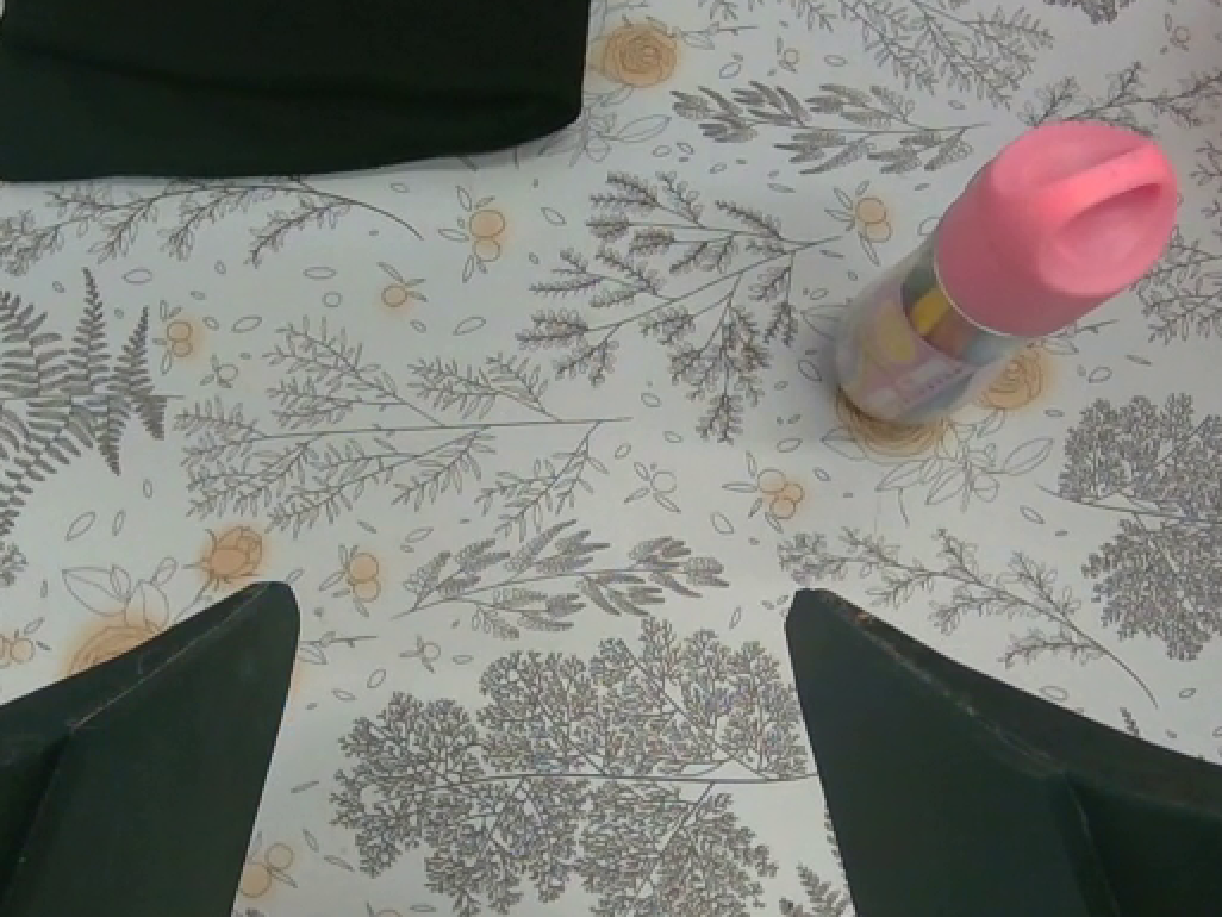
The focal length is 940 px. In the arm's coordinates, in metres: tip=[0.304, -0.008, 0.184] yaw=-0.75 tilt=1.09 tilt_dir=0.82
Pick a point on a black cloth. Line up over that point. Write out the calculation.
Black cloth: pixel (167, 46)
Spot straight below the gripper: (543, 657)
Error right in the image ≈ -0.138 m
Error up in the image ≈ 0.217 m
Image right, in the arm's axes = (cos(yaw), sin(yaw)) = (cos(-0.75), sin(-0.75)) = (0.732, -0.682)
Image up, in the arm's axes = (-sin(yaw), cos(yaw)) = (0.682, 0.732)
Move = error right * image right + error up * image up = -0.138 * (0.732, -0.682) + 0.217 * (0.682, 0.732) = (0.047, 0.253) m
New position = tip + move = (0.304, -0.008) + (0.047, 0.253) = (0.351, 0.245) m
Distance to move = sqrt(0.047^2 + 0.253^2) = 0.257 m
Lined up before the move (within 0.02 m)? 0.257 >= 0.02, so no
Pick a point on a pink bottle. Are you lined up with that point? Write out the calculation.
Pink bottle: pixel (1061, 225)
Spot straight below the gripper: (543, 657)
Error right in the image ≈ 0.110 m
Error up in the image ≈ 0.085 m
Image right, in the arm's axes = (cos(yaw), sin(yaw)) = (cos(-0.75), sin(-0.75)) = (0.732, -0.682)
Image up, in the arm's axes = (-sin(yaw), cos(yaw)) = (0.682, 0.732)
Move = error right * image right + error up * image up = 0.110 * (0.732, -0.682) + 0.085 * (0.682, 0.732) = (0.138, -0.013) m
New position = tip + move = (0.304, -0.008) + (0.138, -0.013) = (0.442, -0.021) m
Distance to move = sqrt(0.138^2 + (-0.013)^2) = 0.139 m
Lined up (within 0.02 m)? 0.139 >= 0.02, so no
